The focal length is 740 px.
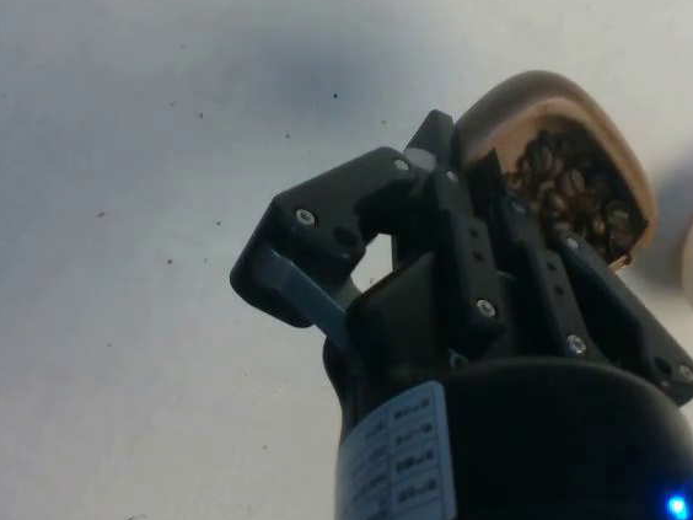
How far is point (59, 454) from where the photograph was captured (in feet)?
1.579

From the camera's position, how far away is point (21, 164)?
365 millimetres

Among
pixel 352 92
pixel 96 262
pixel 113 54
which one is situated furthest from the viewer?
pixel 96 262

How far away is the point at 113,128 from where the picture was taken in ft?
1.186

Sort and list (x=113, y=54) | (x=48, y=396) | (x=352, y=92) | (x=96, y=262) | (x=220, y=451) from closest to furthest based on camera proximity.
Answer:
(x=113, y=54), (x=352, y=92), (x=96, y=262), (x=48, y=396), (x=220, y=451)

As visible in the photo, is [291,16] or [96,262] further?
[96,262]

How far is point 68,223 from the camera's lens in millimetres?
387

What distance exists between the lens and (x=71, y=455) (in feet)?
1.586

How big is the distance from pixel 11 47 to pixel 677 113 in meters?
0.335

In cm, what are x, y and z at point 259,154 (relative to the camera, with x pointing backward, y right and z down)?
(-38.1, -4.4, -5.4)

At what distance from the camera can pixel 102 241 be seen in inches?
15.61

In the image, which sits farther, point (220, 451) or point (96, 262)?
point (220, 451)

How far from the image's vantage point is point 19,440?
1.541 feet

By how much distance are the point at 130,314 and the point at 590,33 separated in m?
0.287

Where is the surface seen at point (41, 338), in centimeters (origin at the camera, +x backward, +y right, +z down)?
(-42.7, -17.3, 4.4)

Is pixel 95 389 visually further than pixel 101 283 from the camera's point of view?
Yes

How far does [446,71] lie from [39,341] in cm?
26.9

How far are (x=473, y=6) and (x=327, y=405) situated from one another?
26.7 centimetres

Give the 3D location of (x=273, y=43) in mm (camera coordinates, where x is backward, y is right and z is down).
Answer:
(-349, -34, -101)

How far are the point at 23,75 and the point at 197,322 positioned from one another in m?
0.164

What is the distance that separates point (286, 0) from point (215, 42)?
3.8 centimetres

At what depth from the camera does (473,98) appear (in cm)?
38.2

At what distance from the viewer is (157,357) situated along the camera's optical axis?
44.8cm
